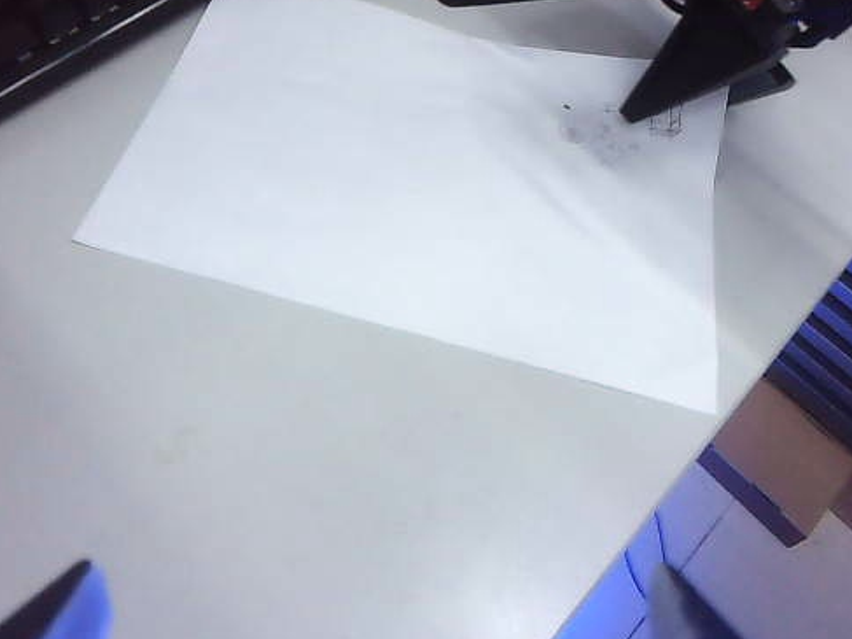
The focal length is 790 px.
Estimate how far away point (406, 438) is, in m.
0.325
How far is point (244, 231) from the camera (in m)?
0.363
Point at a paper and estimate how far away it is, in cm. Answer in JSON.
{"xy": [420, 184], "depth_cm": 40.2}
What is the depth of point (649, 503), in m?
0.331
